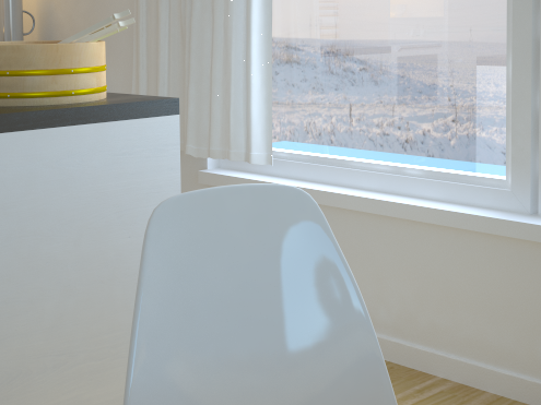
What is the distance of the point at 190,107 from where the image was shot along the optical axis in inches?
142

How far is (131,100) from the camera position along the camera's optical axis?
87.3 inches

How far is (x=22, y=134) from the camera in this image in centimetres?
199

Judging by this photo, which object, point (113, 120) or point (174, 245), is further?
point (113, 120)

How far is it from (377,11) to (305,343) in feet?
6.62

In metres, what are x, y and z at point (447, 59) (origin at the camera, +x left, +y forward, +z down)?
(-0.56, 3.07, -0.45)

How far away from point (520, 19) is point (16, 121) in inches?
61.7

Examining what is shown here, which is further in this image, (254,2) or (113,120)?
(254,2)

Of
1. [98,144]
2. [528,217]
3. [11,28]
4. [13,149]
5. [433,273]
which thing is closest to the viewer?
[13,149]

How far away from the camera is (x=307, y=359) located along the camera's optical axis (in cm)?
142

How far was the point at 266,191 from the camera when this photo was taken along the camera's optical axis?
141 cm

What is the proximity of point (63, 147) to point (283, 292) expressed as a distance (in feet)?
2.76

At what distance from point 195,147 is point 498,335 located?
1294mm

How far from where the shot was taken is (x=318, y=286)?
143cm

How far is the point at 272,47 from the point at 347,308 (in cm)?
228

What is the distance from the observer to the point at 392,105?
10.6 ft

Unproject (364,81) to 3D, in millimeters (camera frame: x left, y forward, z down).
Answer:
(-322, 3312, -416)

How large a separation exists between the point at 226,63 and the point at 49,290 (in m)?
1.58

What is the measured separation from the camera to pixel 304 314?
56.0 inches

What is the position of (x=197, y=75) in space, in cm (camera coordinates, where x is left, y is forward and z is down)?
(27, 358, -47)

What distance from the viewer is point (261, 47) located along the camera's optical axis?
3424 mm

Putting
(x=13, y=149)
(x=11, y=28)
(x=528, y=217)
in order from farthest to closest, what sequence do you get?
(x=11, y=28), (x=528, y=217), (x=13, y=149)

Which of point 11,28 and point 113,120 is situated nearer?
point 113,120
